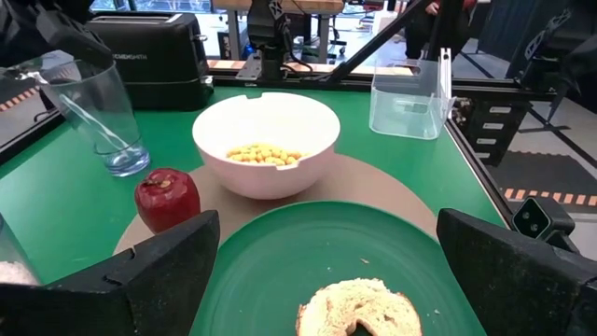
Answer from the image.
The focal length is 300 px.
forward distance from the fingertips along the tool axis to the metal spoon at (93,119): 10.4 inches
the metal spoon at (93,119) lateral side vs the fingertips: left
